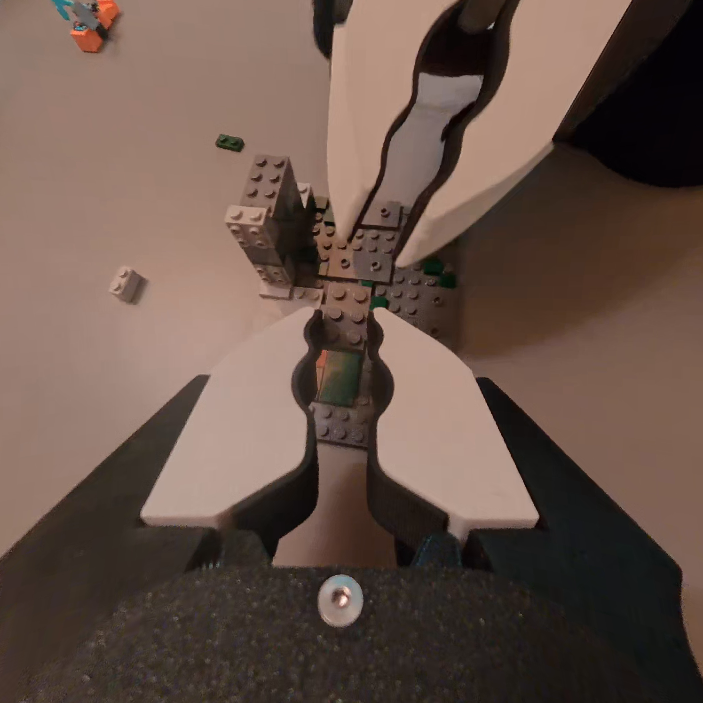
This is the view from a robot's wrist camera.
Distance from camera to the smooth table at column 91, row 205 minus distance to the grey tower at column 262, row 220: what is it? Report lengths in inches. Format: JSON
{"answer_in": 3.3}
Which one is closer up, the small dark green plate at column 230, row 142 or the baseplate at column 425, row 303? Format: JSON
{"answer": "baseplate"}
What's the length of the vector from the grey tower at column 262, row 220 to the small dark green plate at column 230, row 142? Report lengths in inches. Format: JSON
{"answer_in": 4.7}
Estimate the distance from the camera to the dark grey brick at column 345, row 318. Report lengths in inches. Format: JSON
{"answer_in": 5.5}
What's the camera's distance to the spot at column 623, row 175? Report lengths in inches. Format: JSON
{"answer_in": 8.0}
